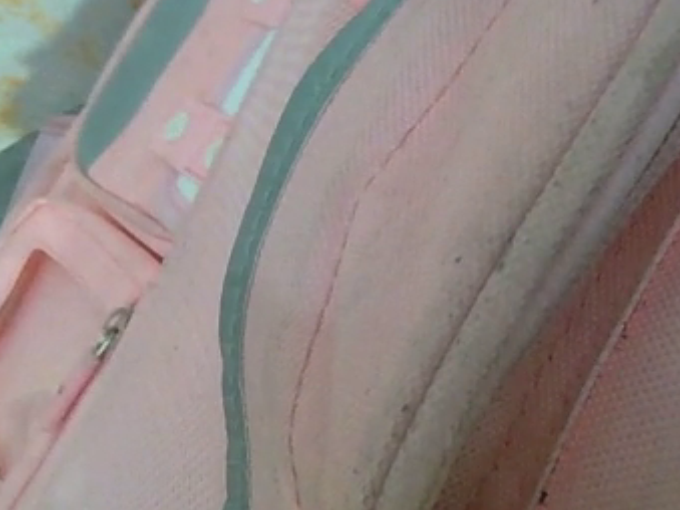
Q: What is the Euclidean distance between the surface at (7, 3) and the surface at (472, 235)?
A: About 15.4 in.
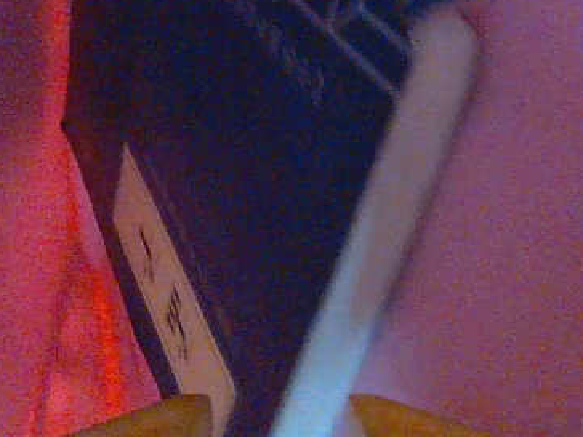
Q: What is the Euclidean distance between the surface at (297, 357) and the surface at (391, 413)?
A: About 0.7 in.
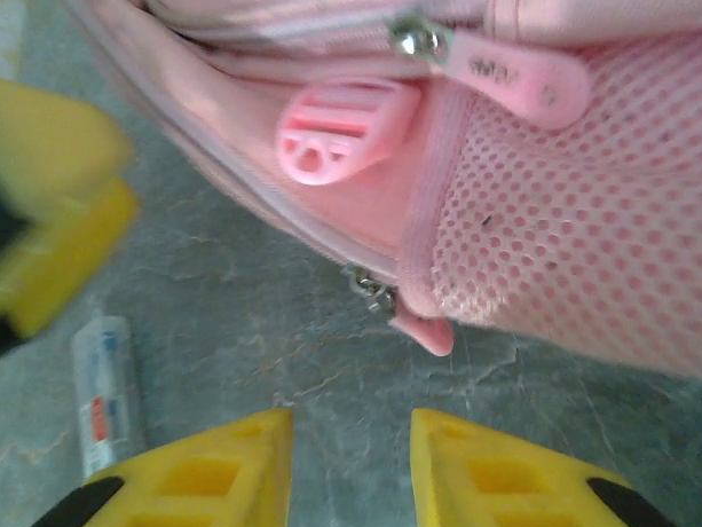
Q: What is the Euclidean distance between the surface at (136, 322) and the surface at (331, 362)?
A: About 6.1 in.
